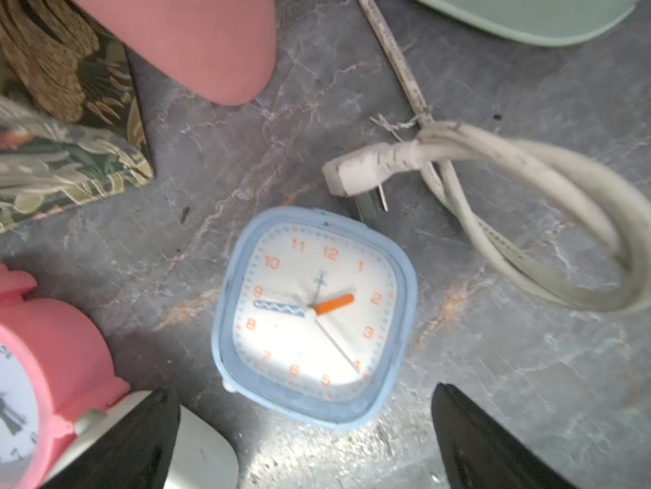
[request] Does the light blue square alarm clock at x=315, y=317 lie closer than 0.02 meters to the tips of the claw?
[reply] No.
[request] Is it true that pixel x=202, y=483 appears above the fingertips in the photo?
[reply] No.
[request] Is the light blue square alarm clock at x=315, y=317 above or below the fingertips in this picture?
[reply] Above.
